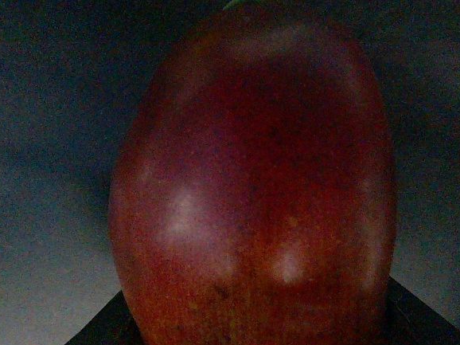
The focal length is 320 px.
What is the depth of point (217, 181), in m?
0.061
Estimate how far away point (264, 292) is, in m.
0.061
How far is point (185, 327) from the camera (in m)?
0.064
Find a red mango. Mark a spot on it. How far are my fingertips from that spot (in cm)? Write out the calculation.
Where the fingertips would meet: at (259, 266), depth ≈ 10.0 cm
Red mango: at (251, 207), depth ≈ 6.0 cm
Ahead = object depth - fingertip depth = 6.0 - 10.0 = -4.0 cm
Right of the fingertips ≈ -0.5 cm
Down from the fingertips ≈ -2.0 cm
Total distance = √(ahead² + right² + down²) = √((-4.0)² + (-0.5)² + (-2.0)²) = 4.5 cm
